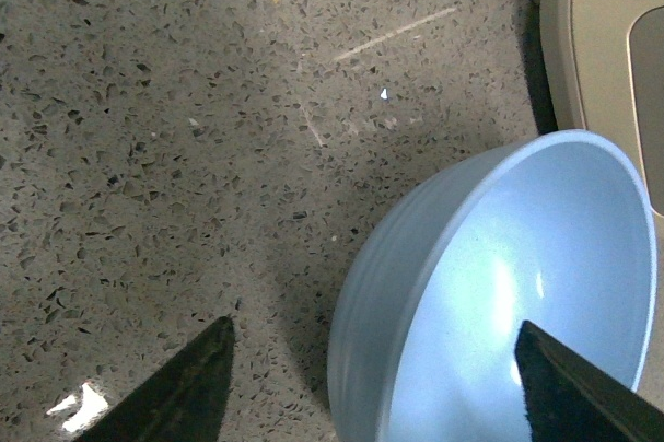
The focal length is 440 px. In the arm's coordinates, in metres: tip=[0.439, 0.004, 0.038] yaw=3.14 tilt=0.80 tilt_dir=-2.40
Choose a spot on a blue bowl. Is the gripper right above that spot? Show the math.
Blue bowl: pixel (533, 231)
Spot straight below the gripper: (366, 332)
Gap right in the image ≈ 0.098 m
Gap up in the image ≈ 0.028 m
Image right, in the arm's axes = (cos(yaw), sin(yaw)) = (cos(3.14), sin(3.14)) = (-1.000, 0.002)
Image up, in the arm's axes = (-sin(yaw), cos(yaw)) = (-0.002, -1.000)
Move = gap right * image right + gap up * image up = 0.098 * (-1.000, 0.002) + 0.028 * (-0.002, -1.000) = (-0.098, -0.028) m
Goal = tip + move = (0.439, 0.004) + (-0.098, -0.028) = (0.341, -0.024) m
Distance to move = sqrt((-0.098)^2 + (-0.028)^2) = 0.102 m
Lined up (within 0.02 m)? 0.102 >= 0.02, so no
